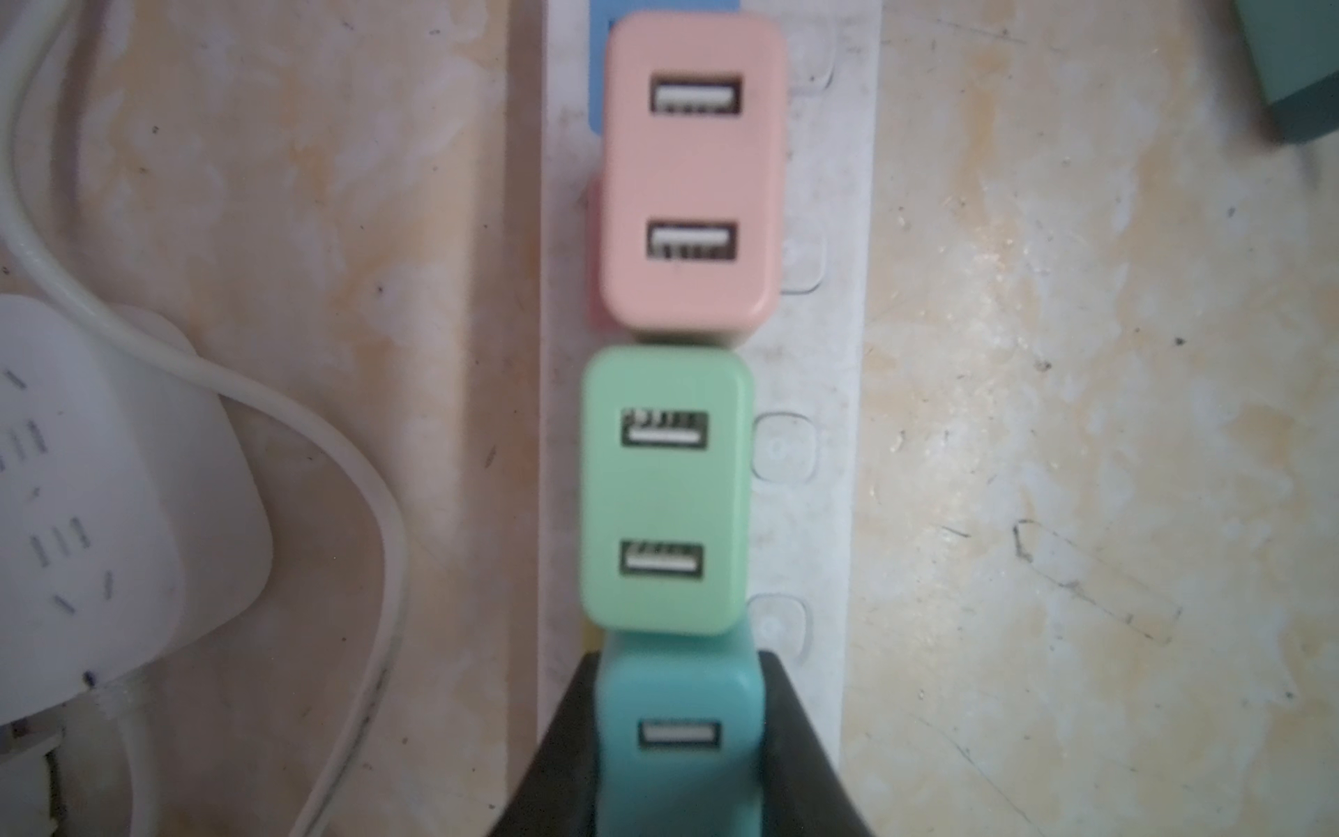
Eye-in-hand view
Give me the depth of the teal plug at x=681, y=695. Tell me briefly.
Roughly 6.9cm from the viewpoint.
Give me the longest visible dimension of the seated green adapter at x=667, y=399. Tell me briefly.
It measures roughly 3.9cm.
1.2cm of clearance, enough for the seated green adapter at x=667, y=399? True or false?
False.
depth of the seated green adapter at x=667, y=399
Tell me briefly.
Roughly 6.7cm.
